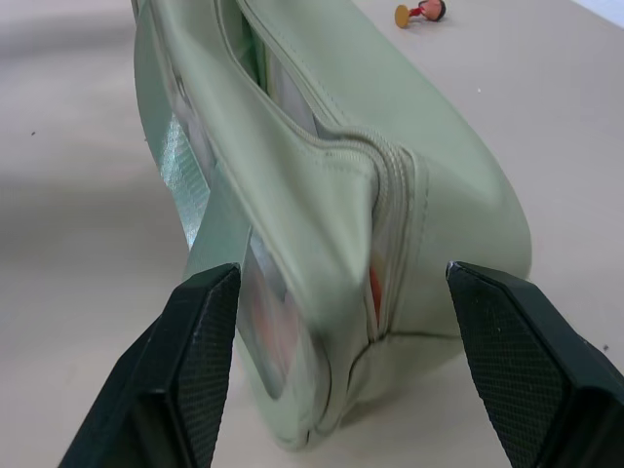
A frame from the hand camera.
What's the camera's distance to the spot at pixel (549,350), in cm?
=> 6.3 cm
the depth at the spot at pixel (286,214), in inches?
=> 3.7 in
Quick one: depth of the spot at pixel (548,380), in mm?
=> 63 mm
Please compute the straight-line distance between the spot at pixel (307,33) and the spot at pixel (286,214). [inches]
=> 3.1 in
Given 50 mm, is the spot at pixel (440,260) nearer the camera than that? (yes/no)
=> no
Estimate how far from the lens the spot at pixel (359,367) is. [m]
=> 0.111 m
